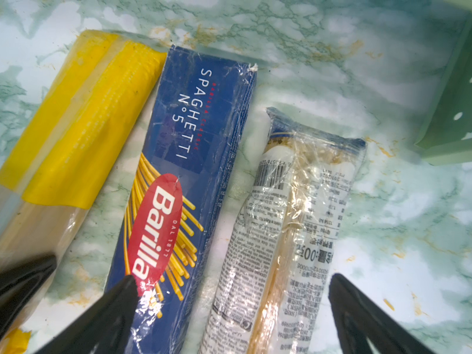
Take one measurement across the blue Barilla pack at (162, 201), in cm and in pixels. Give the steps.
Actual size ≈ 6.9 cm
Opposite edges: (130, 193), (217, 216)
Size in pixels = √((217 - 130)² + (216 - 193)²) = 90 px
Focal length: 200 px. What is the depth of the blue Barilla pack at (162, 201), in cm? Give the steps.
Distance from the camera = focal length × actual size / size in pixels = 200 × 6.9 / 90 = 15.3 cm
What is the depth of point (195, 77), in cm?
15.6
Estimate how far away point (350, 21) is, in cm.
18.5
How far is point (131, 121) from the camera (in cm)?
17.8
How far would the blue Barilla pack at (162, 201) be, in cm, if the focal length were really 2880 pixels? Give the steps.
Distance from the camera = focal length × actual size / size in pixels = 2880 × 6.9 / 90 = 220.8 cm
